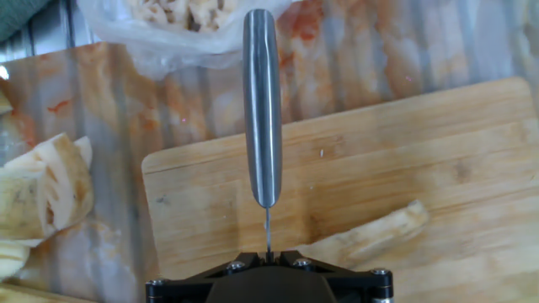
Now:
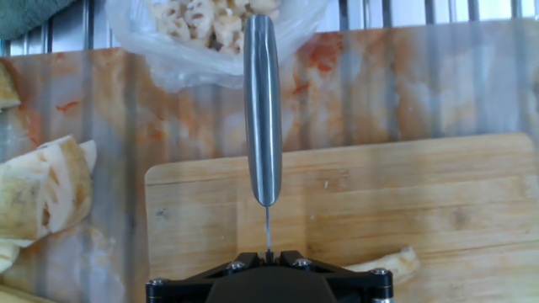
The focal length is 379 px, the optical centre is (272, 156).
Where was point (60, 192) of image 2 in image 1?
[59, 190]
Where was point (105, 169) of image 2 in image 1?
[103, 164]
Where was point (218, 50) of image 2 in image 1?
[197, 30]
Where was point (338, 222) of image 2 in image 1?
[338, 189]
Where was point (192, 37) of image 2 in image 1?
[170, 21]
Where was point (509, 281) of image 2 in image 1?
[519, 229]
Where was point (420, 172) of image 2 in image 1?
[416, 129]
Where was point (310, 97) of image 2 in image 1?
[296, 68]
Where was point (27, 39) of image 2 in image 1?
[9, 45]
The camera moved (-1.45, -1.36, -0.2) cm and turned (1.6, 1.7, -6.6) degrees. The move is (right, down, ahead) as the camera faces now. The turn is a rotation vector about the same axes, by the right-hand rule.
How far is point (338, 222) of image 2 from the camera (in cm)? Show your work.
Same point in image 1: (338, 189)
Lens distortion: small
With the camera's turn undone = (338, 189) rotated by (-1.6, -1.7, 6.6) degrees = (322, 206)
Parallax in x = 322 − 338 = -16 px
Pixels from centre = 322 − 272 = 50 px
Depth = (focal length × move right − pixels from centre × move ahead) ÷ parallax = (379 × (-1.45) − 50 × (-0.2)) ÷ (-16) = (-549.55 − (-10)) ÷ (-16) = -539.55 ÷ (-16) = 33.7 cm
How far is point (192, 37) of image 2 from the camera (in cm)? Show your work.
Same point in image 1: (170, 21)
Lens distortion: small
With the camera's turn undone = (170, 21) rotated by (-1.6, -1.7, 6.6) degrees = (175, 20)
Parallax in x = 175 − 192 = -17 px
Pixels from centre = 175 − 272 = -97 px
Depth = (focal length × move right − pixels from centre × move ahead) ÷ parallax = (379 × (-1.45) − (-97) × (-0.2)) ÷ (-17) = (-549.55 − 19.4) ÷ (-17) = -568.95 ÷ (-17) = 33.5 cm
